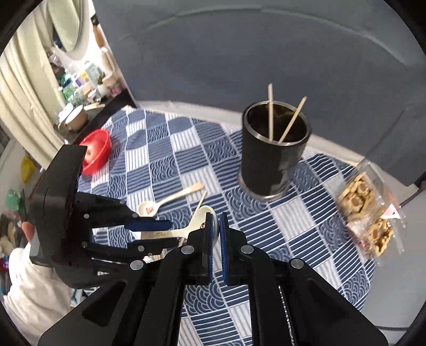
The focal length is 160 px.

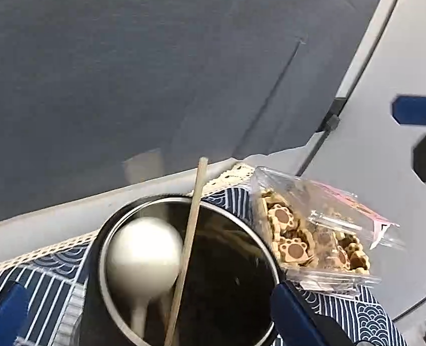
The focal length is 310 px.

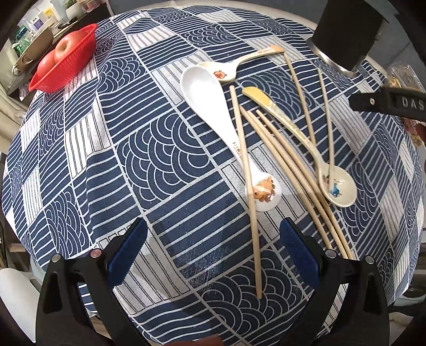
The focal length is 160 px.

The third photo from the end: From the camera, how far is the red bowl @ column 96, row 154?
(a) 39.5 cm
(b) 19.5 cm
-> a
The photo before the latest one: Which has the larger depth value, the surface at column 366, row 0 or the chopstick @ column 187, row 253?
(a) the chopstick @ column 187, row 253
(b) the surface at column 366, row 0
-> b
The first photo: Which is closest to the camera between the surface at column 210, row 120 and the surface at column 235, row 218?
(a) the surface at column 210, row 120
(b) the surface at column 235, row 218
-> b
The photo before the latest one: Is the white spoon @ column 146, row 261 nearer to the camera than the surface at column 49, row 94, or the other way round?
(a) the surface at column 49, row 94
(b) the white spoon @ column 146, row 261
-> b
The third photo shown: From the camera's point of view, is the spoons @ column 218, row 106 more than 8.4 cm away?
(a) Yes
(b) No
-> a
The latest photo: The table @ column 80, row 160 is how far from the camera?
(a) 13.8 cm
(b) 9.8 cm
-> a
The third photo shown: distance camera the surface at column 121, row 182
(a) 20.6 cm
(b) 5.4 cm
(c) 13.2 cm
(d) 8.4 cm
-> c
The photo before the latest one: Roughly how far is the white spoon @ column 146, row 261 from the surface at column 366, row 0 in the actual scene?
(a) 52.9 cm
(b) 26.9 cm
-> a
